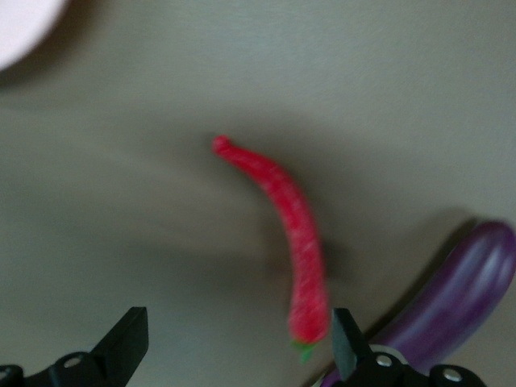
Input: In image terms, which way, left or right, should the gripper shift to go from the purple eggplant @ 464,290 over to the red chili @ 309,318?
Output: left
Input: Which way should the wrist camera pan, right or left, to bring the purple eggplant to the middle of the image?
Output: right
